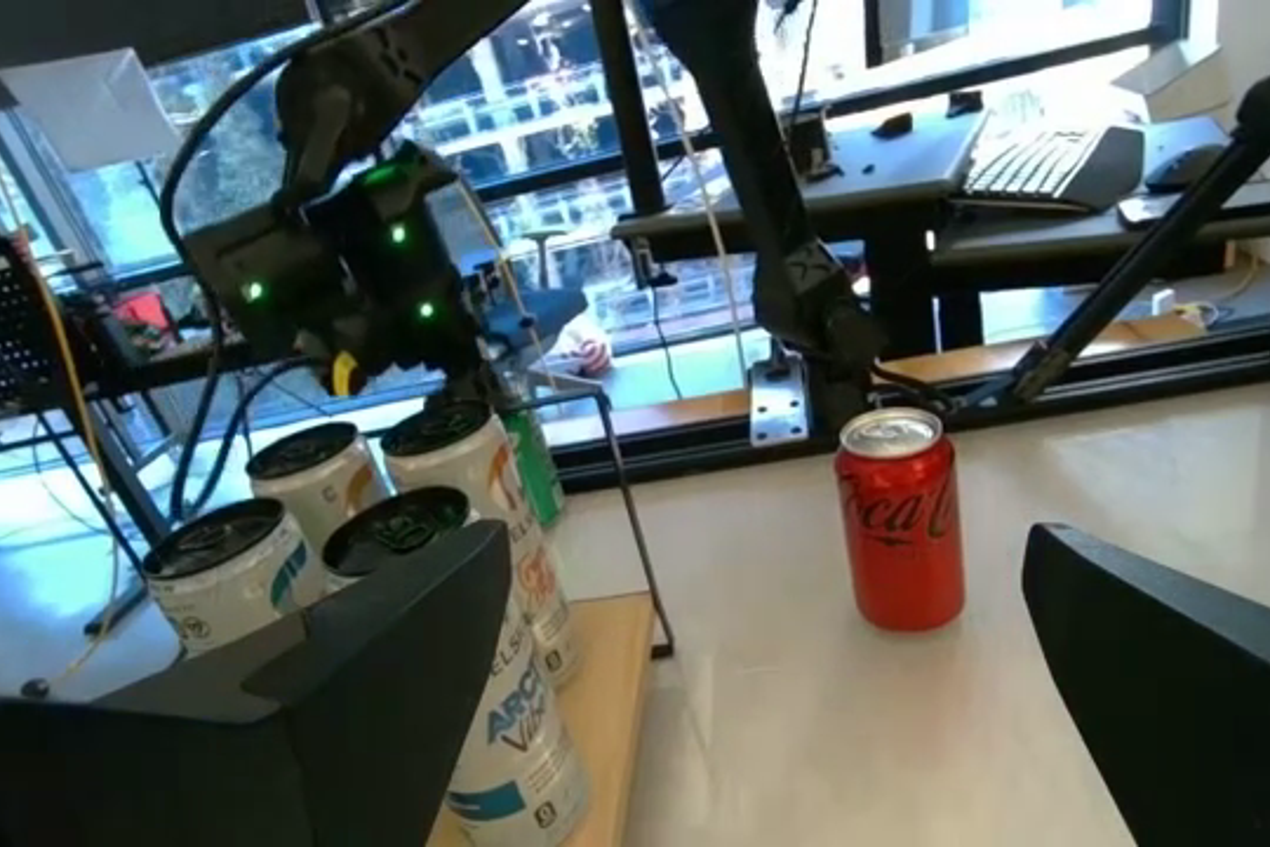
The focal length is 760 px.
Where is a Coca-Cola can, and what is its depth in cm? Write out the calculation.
Pixel: (897, 518)
Edge pixels: (891, 409), (909, 632)
Span in pixels = sqrt((909 - 891)**2 + (632 - 409)**2) = 224 px
Actual span ~ 13.1 cm
Depth = focal length * actual span / span in pixels = 760 * 13.1 / 224 = 44.4 cm
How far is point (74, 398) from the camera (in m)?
1.963
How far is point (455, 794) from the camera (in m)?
0.294
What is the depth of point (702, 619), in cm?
50.0
